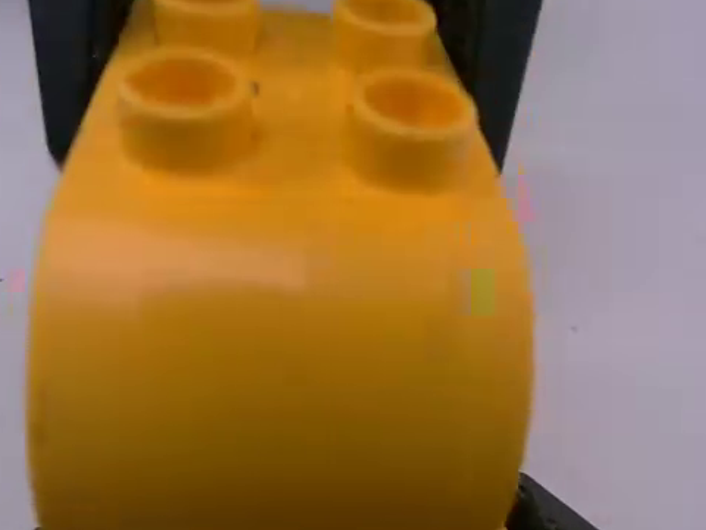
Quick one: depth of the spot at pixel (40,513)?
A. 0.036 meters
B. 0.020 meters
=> A. 0.036 meters
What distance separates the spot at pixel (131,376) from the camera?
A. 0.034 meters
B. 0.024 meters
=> A. 0.034 meters
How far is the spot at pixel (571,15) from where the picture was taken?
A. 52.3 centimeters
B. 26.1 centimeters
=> B. 26.1 centimeters
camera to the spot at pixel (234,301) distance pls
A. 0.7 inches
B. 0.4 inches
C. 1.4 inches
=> C. 1.4 inches
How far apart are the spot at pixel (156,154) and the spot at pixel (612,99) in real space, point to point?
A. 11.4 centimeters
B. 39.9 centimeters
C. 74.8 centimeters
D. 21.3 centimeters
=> D. 21.3 centimeters
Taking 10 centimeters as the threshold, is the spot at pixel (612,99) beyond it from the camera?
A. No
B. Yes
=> B. Yes
